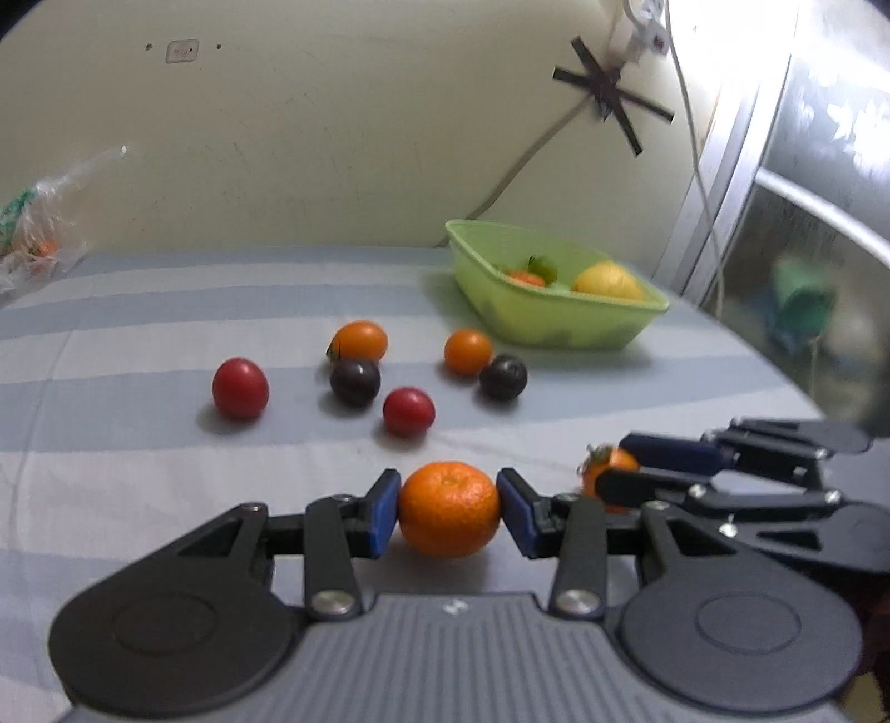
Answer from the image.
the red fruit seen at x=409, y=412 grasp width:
1 inch.
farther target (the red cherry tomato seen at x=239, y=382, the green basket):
The green basket.
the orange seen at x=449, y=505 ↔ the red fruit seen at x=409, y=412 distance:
3 inches.
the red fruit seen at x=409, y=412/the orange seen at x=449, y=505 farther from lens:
The red fruit.
